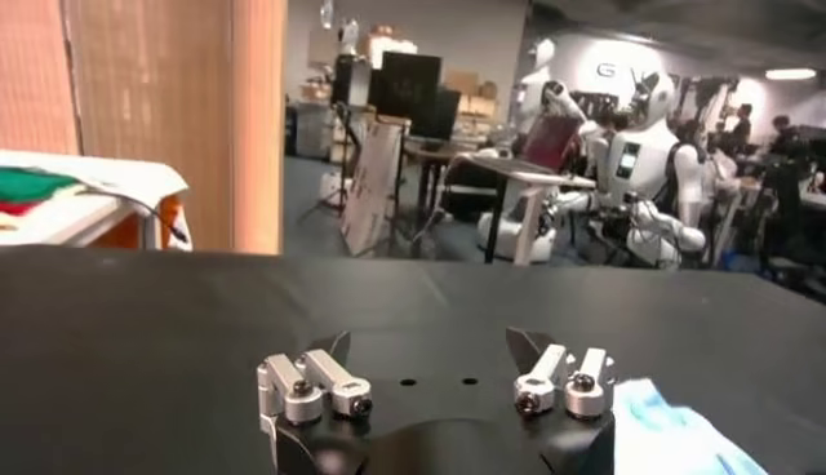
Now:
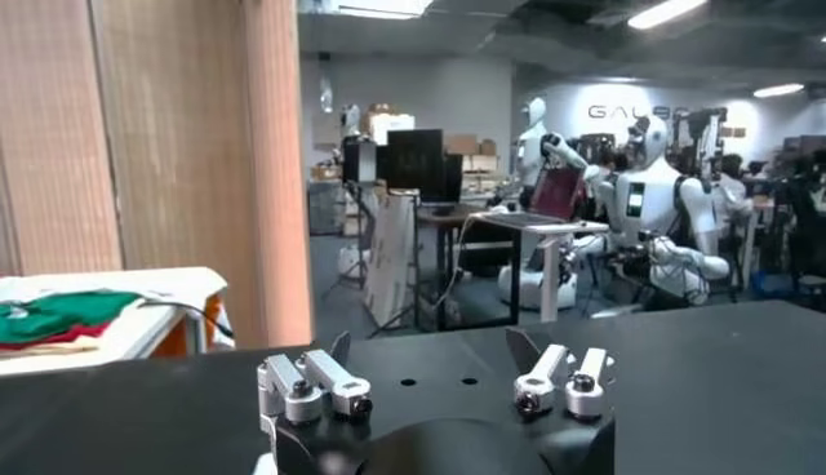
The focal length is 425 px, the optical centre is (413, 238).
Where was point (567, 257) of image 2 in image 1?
[549, 210]
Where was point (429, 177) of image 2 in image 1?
[421, 109]
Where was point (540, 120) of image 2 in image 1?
[546, 65]
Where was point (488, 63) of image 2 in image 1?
out of view
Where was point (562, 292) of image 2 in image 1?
[538, 245]
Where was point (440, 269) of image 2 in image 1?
[420, 205]
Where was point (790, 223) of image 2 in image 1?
[771, 209]
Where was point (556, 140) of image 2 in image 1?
[559, 88]
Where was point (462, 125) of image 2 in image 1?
[465, 62]
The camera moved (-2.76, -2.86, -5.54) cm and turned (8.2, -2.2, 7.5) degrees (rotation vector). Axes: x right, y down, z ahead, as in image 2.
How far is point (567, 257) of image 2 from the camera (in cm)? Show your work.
In image 1: (549, 210)
Lens distortion: small
Without the rotation = (549, 210) rotated by (-8.2, 2.2, -7.5) degrees = (566, 252)
Shift in y = 252 - 257 = -5 px, too small to triangulate
Estimated depth ~ 212.5 cm
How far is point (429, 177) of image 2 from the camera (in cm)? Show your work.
In image 1: (421, 109)
Lens distortion: small
Without the rotation = (421, 109) rotated by (-8.2, 2.2, -7.5) degrees = (424, 172)
Shift in x = 424 - 429 = -5 px, too small to triangulate
Estimated depth ~ 229.0 cm
